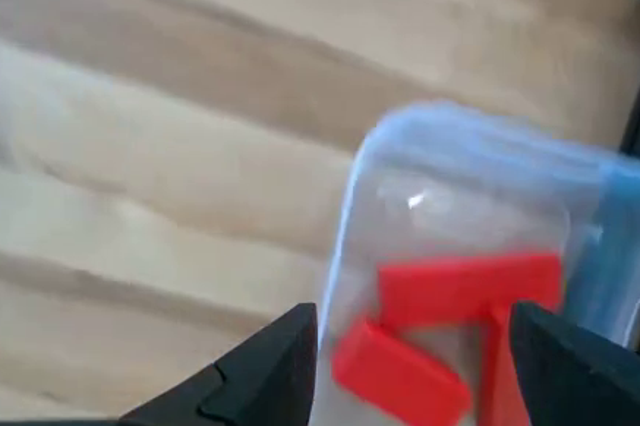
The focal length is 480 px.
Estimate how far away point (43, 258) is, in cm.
21.3
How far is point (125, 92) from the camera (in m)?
0.209
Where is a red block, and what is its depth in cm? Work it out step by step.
Location: (388, 372)
Endpoints: (384, 410), (418, 350)
Apparent span = sqrt((418 - 384)^2 + (410 - 350)^2) = 69 px
Actual span: about 3.1 cm
Distance from the camera = focal length * actual span / apparent span = 480 * 3.1 / 69 = 21.6 cm
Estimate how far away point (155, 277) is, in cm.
22.3
